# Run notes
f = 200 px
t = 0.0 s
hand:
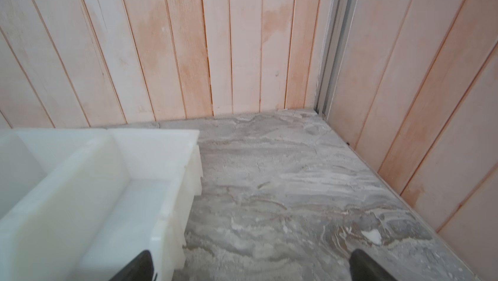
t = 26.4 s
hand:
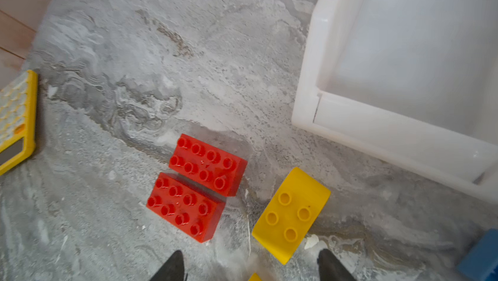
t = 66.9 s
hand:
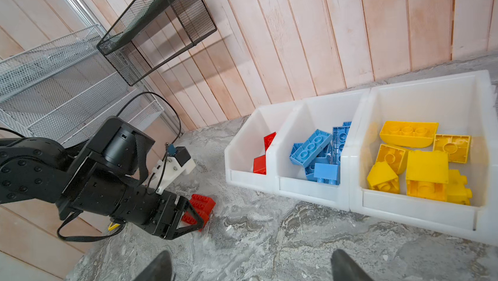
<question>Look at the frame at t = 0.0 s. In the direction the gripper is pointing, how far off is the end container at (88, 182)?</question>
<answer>11.3 cm ahead.</answer>
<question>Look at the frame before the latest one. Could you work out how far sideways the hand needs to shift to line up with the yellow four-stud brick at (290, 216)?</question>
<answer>Estimate: 3.0 cm right.</answer>
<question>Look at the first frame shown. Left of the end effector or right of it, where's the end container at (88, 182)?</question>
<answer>Should be left.</answer>
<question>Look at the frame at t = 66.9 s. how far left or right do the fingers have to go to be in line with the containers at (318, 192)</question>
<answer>My estimate is 9.6 cm right.</answer>
